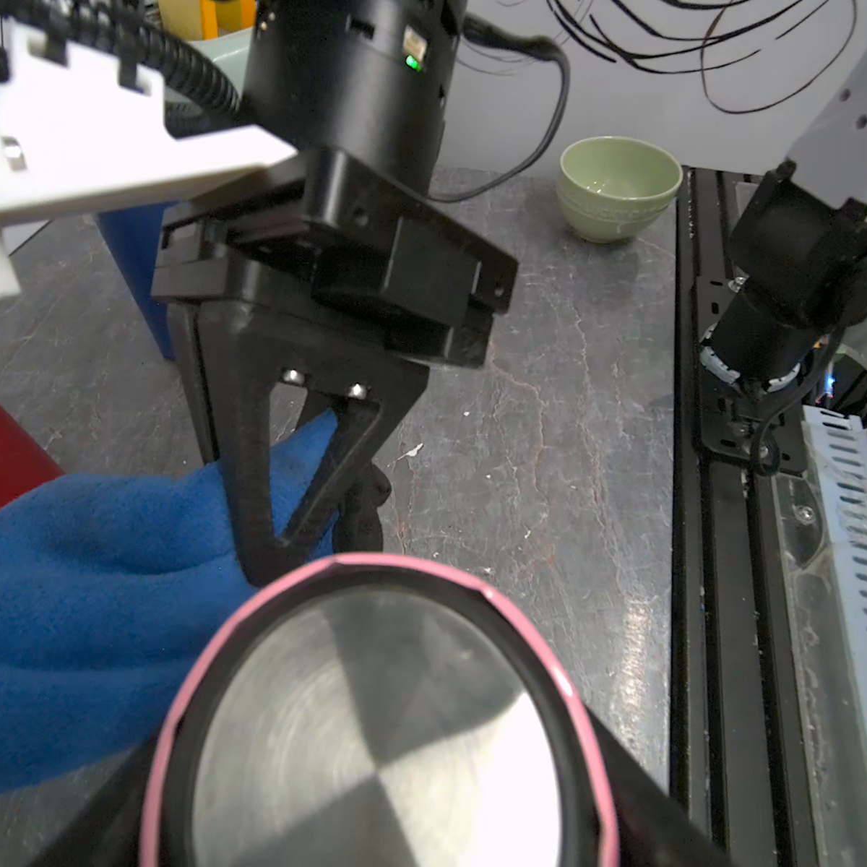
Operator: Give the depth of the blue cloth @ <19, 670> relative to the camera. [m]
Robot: Approx. 0.121 m.
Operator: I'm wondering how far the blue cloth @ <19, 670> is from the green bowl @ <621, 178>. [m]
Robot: Approx. 0.625 m.
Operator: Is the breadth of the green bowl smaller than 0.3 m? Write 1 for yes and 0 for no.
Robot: 1
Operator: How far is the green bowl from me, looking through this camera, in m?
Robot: Approx. 0.525 m.
